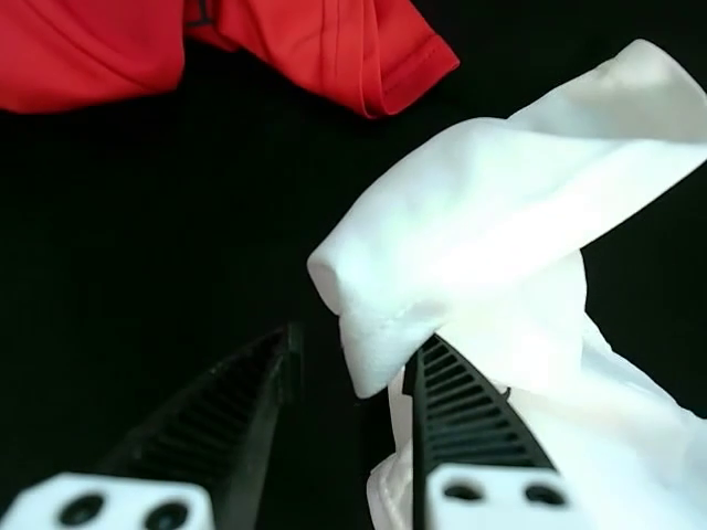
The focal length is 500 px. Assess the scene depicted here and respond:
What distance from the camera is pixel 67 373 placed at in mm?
267

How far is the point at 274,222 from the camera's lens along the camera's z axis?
267mm

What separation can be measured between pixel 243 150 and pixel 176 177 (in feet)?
0.136

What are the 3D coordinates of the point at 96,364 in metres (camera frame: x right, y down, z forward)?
(-0.136, 0.055, 0.267)

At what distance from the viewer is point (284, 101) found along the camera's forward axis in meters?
0.282

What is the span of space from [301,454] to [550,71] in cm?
21.0

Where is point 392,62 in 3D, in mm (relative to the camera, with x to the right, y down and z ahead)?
(20, -103, 256)

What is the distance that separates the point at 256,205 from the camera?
27.3 centimetres

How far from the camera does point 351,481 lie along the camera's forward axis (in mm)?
217

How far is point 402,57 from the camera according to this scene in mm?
257

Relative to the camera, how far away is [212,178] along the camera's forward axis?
282 millimetres

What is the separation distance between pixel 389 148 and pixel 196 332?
0.460 feet

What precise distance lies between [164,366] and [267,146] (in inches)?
5.14

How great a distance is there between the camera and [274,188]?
0.271 m
